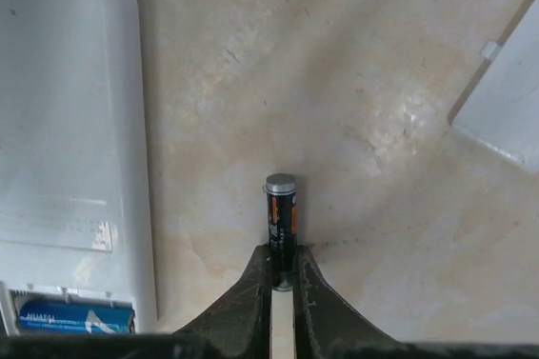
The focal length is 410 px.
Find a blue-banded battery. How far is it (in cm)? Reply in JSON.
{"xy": [46, 315], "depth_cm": 14.9}
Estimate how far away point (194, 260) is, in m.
0.154
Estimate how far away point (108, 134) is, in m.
0.117
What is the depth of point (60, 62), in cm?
10.9
